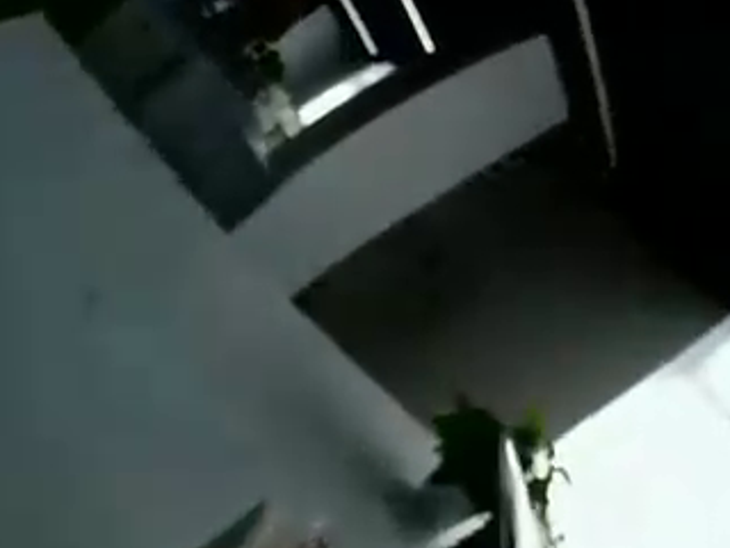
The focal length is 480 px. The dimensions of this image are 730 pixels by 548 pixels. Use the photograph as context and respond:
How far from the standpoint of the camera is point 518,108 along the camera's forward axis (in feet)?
9.260

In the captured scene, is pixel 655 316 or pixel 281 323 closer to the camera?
pixel 281 323

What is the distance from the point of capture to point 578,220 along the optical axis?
3.183 m

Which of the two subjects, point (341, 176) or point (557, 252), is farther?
point (557, 252)

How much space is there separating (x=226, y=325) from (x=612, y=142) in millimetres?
2978

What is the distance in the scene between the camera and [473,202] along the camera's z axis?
12.080 feet

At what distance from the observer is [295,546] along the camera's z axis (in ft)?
0.926

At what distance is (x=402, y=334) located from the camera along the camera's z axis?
321.3 centimetres

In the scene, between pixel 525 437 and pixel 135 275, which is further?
pixel 525 437

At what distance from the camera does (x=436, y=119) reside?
9.066 feet

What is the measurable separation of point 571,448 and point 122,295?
2357mm

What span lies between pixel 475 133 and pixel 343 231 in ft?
3.309

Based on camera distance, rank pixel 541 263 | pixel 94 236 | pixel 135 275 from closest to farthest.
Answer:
pixel 94 236
pixel 135 275
pixel 541 263

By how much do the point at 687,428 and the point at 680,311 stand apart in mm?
754

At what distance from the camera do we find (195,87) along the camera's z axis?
116.9 cm

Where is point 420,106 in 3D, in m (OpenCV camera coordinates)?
(0.275, -0.980, 2.698)

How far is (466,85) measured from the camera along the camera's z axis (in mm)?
2674

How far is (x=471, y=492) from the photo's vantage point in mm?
960

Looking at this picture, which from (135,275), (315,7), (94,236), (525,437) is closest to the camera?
(94,236)

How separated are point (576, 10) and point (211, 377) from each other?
286.6cm

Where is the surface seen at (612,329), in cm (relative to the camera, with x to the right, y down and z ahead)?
(144.6, 29.8, 256.8)

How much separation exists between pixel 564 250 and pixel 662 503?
1.788 m

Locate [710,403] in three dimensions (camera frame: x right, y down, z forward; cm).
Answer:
(181.7, 63.0, 202.2)
